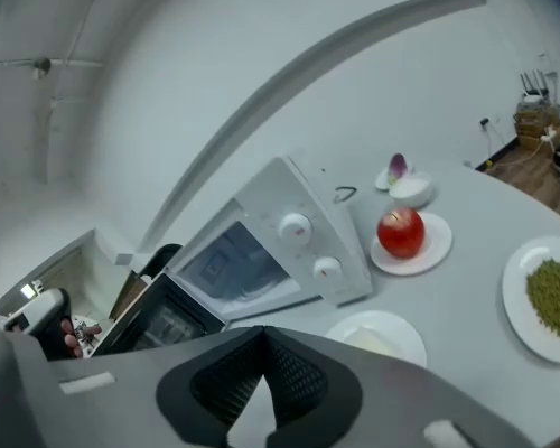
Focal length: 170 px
Q: depth from camera for the surface at (258, 213)
(Unit: centimeters)
A: The surface at (258, 213) is at a depth of 21.3 cm.
Q: depth from camera for the surface at (164, 318)
(Unit: centimeters)
A: The surface at (164, 318) is at a depth of 33.7 cm.
Q: depth from camera for the surface at (390, 216)
(Unit: centimeters)
A: The surface at (390, 216) is at a depth of 25.4 cm.
Q: depth from camera for the surface at (161, 254)
(Unit: centimeters)
A: The surface at (161, 254) is at a depth of 67.2 cm.
Q: depth from camera for the surface at (315, 258)
(Unit: centimeters)
A: The surface at (315, 258) is at a depth of 22.4 cm.
Q: depth from camera for the surface at (223, 194)
(Unit: centimeters)
A: The surface at (223, 194) is at a depth of 143.3 cm.
Q: Need depth of the surface at (248, 190) from the camera. (Unit: centimeters)
A: The surface at (248, 190) has a depth from the camera of 20.0 cm.
